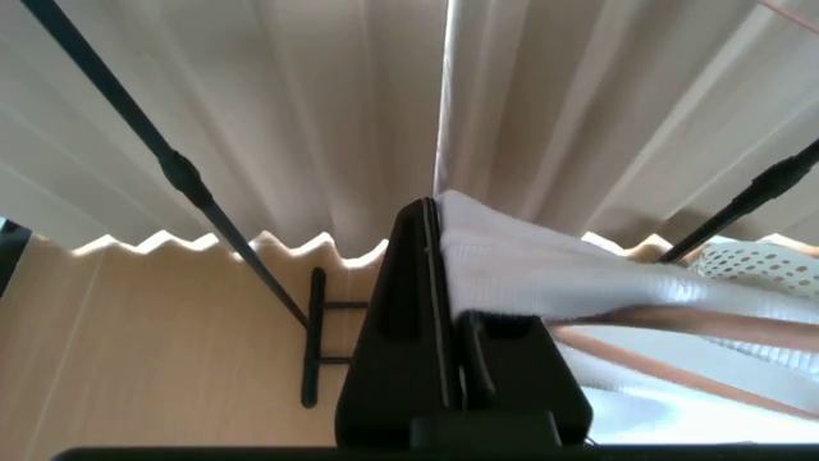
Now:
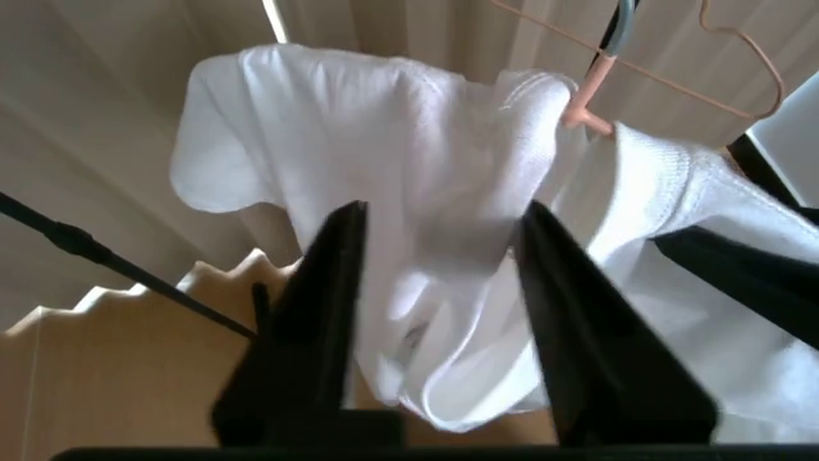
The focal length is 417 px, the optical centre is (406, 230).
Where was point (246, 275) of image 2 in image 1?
[308, 258]
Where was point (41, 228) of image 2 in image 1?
[158, 153]
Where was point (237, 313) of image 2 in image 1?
[294, 292]
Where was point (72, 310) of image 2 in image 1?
[135, 248]
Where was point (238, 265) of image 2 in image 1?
[303, 245]
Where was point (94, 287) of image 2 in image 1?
[160, 231]
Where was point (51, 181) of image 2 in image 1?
[163, 113]
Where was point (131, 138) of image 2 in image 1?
[252, 86]
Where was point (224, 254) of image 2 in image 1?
[295, 229]
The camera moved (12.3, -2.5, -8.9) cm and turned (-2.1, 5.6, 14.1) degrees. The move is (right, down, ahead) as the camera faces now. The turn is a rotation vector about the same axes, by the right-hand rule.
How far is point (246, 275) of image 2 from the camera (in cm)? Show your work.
Same point in image 1: (308, 258)
Lens distortion: small
With the camera's turn undone = (308, 258) rotated by (2.1, -5.6, -14.1) degrees = (273, 272)
Disparity in x = 273 - 246 = 27 px
Pixels from centre = 273 - 406 = -133 px
Depth = (focal length * move right - pixels from centre * move ahead) / disparity = (417 * 12.3 - (-133) * (-8.9)) / 27 = (5129.1 - 1183.7) / 27 = 3945.4 / 27 = 146.1 cm
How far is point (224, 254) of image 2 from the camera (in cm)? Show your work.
Same point in image 1: (295, 229)
Lens distortion: small
With the camera's turn undone = (295, 229) rotated by (2.1, -5.6, -14.1) degrees = (252, 247)
Disparity in x = 252 - 224 = 28 px
Pixels from centre = 252 - 406 = -154 px
Depth = (focal length * move right - pixels from centre * move ahead) / disparity = (417 * 12.3 - (-154) * (-8.9)) / 28 = (5129.1 - 1370.6) / 28 = 3758.5 / 28 = 134.2 cm
